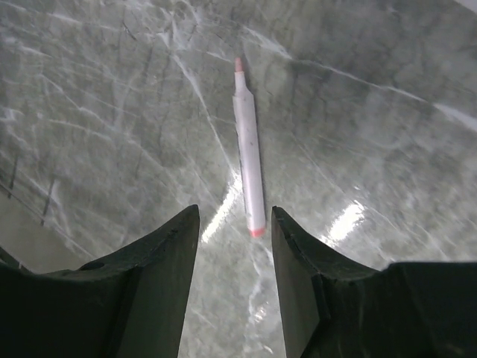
The maximum extent of the pink-tipped pen at (247, 148) is roughly 4.4 in.
To fit around the pink-tipped pen at (247, 148), the fingers should spread 0.5 in.
Seen from the camera, the pink-tipped pen at (247, 148) lies at a depth of 7.2 in.
